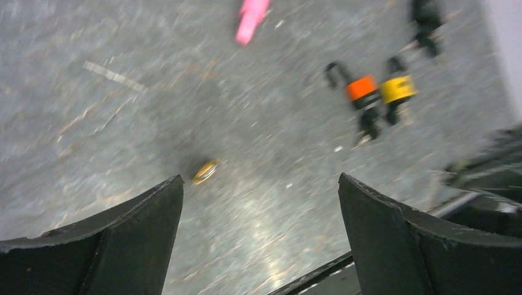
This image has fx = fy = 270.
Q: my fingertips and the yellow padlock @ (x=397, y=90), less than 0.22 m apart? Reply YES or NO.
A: NO
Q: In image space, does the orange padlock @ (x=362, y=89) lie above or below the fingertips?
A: above
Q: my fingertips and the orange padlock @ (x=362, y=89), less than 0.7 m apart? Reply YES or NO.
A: YES
